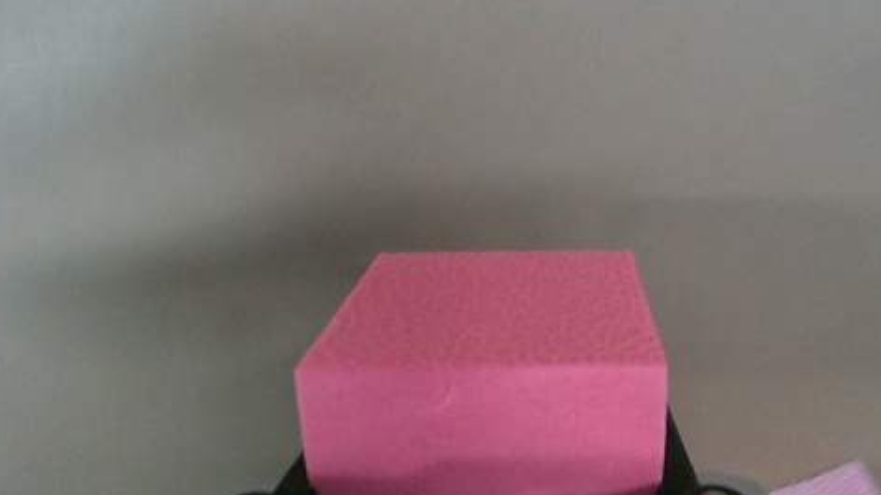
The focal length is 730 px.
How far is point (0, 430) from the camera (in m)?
0.30
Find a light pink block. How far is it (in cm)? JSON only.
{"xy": [480, 391], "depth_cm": 11.9}
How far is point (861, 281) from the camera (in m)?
0.26
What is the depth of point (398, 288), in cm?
15.4
